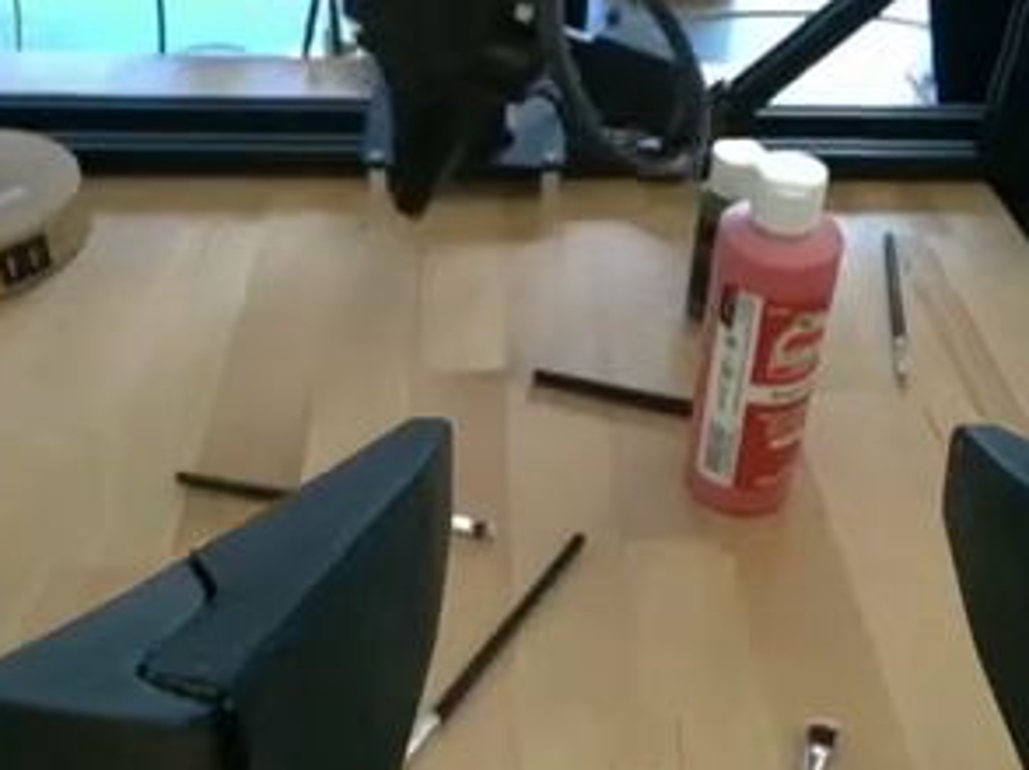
What's the camera's distance to the red bottle at x=778, y=250? [millimeters] Return JSON.
=> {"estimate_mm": 425}
Hey, how wide's the red bottle at x=778, y=250? [millimeters] Return JSON.
=> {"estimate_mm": 46}
